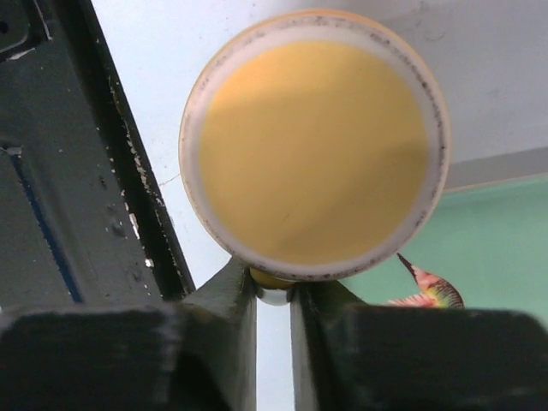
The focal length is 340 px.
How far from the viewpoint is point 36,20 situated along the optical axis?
0.565 feet

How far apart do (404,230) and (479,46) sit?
0.407 feet

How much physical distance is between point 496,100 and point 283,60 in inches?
5.29

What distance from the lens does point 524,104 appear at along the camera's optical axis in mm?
152

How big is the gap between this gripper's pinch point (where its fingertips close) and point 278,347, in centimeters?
8.8

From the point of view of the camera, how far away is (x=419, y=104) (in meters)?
0.066

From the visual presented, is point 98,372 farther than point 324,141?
No

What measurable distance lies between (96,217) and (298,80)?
0.176m

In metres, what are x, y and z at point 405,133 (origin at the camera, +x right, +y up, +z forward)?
(0.026, 0.015, 0.068)

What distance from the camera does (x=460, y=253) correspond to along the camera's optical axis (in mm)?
169

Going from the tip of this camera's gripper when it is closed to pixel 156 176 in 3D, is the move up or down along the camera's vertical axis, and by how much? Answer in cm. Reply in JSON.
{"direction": "up", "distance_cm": 3.4}

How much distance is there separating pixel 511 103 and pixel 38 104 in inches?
9.59

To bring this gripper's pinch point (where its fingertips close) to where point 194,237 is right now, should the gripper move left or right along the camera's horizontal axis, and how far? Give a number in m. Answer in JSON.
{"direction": "left", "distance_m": 0.047}

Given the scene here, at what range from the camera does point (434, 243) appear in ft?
0.558

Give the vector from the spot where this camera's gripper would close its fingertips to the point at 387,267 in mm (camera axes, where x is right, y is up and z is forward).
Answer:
(59, -15, 28)

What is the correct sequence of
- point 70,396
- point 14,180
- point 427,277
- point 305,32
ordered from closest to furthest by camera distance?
1. point 70,396
2. point 305,32
3. point 427,277
4. point 14,180

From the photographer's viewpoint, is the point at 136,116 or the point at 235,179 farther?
the point at 136,116

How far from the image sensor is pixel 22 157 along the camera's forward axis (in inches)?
7.67

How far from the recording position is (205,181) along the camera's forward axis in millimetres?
74

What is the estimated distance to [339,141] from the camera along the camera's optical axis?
0.069 metres

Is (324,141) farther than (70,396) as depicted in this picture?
Yes

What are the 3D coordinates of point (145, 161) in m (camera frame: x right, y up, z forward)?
(-0.075, 0.026, 0.189)

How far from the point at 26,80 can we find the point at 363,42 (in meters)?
0.200

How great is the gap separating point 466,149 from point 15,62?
0.789 ft

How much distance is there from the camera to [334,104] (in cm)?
6.7

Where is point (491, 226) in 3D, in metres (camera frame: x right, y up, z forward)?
(0.105, -0.009, 0.163)

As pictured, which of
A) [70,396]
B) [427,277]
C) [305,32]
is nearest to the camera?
[70,396]
